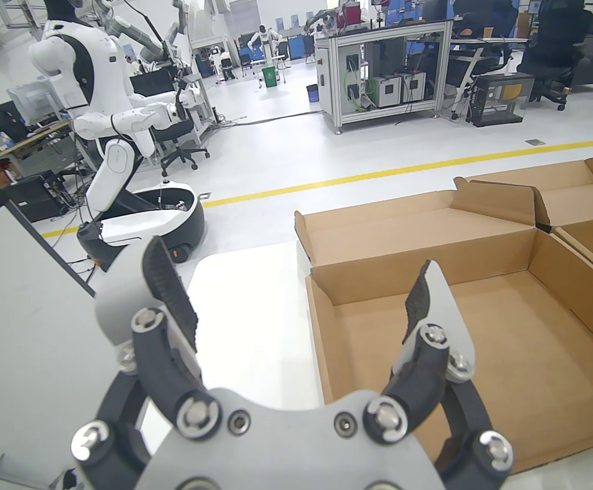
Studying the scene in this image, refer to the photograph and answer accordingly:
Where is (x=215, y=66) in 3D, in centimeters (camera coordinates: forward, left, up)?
(579.2, 191.5, 421.1)

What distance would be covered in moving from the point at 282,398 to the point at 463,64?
11.145 feet

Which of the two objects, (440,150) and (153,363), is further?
(440,150)

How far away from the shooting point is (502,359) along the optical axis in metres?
0.262

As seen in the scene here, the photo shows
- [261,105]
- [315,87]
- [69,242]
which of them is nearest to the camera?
[69,242]

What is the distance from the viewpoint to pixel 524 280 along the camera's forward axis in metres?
0.332

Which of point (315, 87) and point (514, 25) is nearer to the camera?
point (514, 25)

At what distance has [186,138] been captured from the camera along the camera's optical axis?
9.635 feet

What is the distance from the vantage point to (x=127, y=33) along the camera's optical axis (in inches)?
93.10

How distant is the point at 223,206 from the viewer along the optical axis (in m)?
2.014

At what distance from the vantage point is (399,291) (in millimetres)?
349

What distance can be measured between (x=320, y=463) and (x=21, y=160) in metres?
4.004

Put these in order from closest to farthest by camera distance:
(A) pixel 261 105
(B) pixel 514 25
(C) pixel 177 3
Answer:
(B) pixel 514 25 → (C) pixel 177 3 → (A) pixel 261 105

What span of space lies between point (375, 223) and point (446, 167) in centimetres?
183.2

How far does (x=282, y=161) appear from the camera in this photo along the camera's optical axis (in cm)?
249.7

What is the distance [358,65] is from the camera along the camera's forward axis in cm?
250.9

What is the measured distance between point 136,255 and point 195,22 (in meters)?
6.607

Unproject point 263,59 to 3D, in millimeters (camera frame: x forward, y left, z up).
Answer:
(5705, 758, 4302)

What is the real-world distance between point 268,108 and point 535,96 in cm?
359.7

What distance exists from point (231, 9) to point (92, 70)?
5.827 metres

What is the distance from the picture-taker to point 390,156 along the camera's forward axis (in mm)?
2210

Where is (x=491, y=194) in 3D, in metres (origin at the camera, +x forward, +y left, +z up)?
(0.408, -0.322, 0.083)

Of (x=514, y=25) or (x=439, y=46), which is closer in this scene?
(x=439, y=46)
